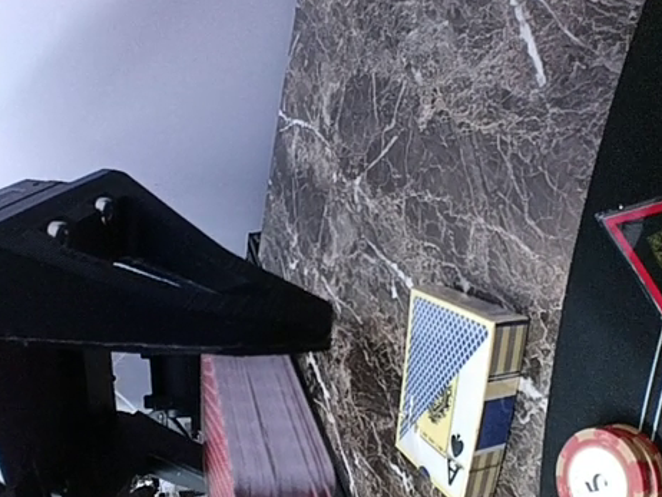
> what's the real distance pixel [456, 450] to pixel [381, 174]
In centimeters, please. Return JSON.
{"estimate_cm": 17.8}
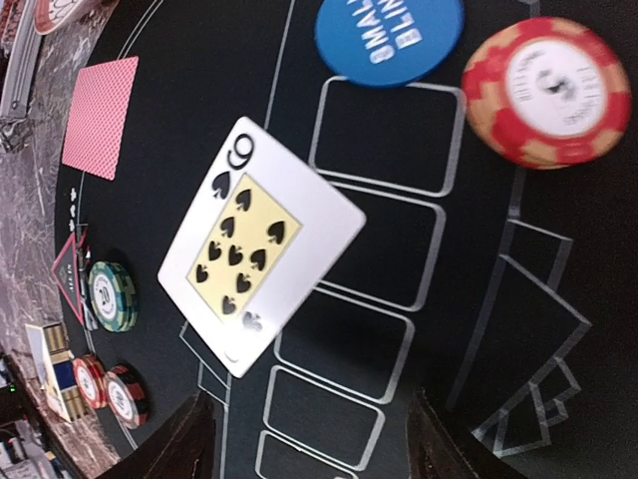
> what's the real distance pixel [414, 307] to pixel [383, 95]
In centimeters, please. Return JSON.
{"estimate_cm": 6.6}
